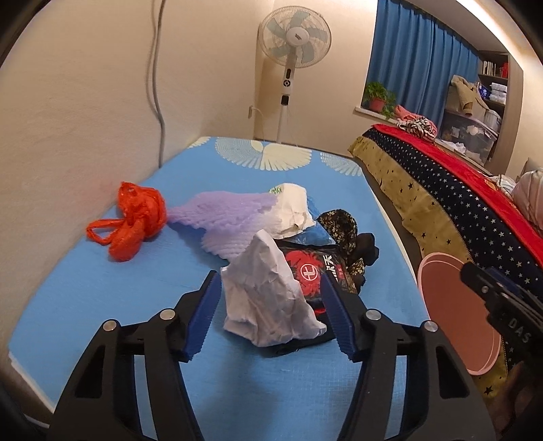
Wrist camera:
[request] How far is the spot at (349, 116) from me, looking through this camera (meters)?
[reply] About 1.412 m
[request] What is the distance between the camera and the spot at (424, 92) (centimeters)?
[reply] About 155.0 cm
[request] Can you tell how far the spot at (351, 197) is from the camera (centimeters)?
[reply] About 39.7 cm
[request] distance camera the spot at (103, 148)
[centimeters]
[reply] About 22.2 cm
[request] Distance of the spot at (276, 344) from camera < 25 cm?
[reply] Yes
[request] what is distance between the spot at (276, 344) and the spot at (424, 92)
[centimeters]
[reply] About 272.3 cm
